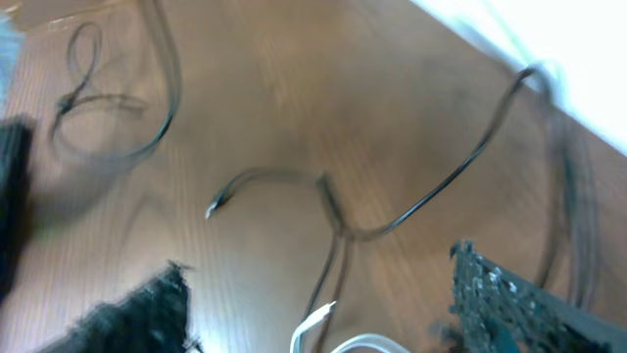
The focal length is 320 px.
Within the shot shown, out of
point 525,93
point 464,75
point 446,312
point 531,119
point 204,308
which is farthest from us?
point 464,75

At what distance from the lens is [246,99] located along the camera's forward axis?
0.492 meters

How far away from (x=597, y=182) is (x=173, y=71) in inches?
24.60

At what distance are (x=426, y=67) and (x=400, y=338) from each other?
1.284 feet

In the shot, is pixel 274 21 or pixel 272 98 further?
pixel 274 21

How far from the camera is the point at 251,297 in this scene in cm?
32.0

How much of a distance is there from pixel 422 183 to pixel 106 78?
1.838ft

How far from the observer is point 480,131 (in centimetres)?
41.1

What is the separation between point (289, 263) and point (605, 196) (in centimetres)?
35.1

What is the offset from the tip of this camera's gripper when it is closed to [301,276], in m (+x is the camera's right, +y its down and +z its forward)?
(-0.009, 0.069, 0.233)

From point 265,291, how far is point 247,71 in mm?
365

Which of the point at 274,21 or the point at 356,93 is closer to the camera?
the point at 356,93

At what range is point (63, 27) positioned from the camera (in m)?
0.684

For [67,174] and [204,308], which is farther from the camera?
[67,174]

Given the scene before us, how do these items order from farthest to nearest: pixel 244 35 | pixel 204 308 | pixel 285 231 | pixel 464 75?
pixel 244 35 → pixel 464 75 → pixel 285 231 → pixel 204 308

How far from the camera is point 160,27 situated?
64.4cm

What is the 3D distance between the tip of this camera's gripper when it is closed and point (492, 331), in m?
0.048

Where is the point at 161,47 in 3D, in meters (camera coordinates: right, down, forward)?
(-0.284, -0.242, 0.600)

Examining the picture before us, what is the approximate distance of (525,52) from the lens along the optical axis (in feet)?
1.519

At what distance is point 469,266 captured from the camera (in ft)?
0.284

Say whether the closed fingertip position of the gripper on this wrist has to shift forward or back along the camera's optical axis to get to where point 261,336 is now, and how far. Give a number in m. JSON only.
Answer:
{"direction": "forward", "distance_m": 0.204}

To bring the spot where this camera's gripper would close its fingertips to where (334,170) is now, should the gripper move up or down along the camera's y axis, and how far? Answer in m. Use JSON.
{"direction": "up", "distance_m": 0.041}

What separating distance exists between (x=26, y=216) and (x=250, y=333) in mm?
341

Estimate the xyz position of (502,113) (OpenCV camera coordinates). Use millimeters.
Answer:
(258, -83, 425)

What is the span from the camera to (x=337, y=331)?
0.965 ft

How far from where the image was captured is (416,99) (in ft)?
1.494

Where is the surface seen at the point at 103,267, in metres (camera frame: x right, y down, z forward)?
(-0.233, 0.104, 0.355)
